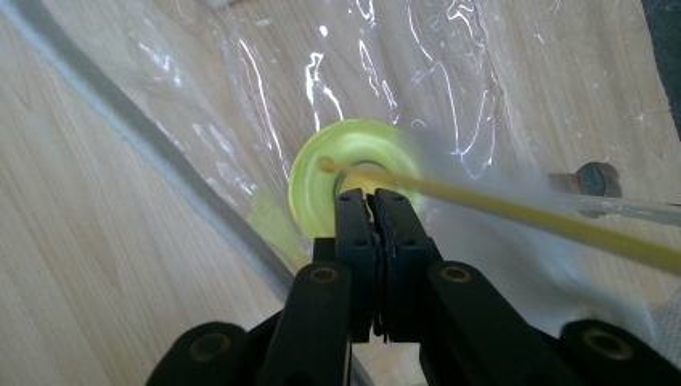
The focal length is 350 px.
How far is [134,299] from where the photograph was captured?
0.269 metres

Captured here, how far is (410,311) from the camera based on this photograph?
0.258ft

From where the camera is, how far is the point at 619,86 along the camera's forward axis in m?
0.291

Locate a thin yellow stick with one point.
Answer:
[514,213]

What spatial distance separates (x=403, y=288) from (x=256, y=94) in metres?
0.221

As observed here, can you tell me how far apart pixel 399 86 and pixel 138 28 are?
7.69 inches

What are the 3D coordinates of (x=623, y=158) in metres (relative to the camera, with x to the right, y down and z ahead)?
(0.246, -0.030, 0.299)

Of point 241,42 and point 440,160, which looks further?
point 440,160

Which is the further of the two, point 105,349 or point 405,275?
point 105,349

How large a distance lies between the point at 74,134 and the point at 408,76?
0.252 metres

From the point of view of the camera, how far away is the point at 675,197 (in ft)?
1.014

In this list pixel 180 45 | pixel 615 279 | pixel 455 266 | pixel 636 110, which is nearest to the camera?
pixel 455 266

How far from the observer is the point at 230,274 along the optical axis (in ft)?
0.901

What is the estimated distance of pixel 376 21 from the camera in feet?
0.870

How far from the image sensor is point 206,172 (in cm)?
26.5

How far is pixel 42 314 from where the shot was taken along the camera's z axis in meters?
0.262

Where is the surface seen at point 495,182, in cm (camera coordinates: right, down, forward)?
(13.0, -0.8, 29.1)

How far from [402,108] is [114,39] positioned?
0.217 m
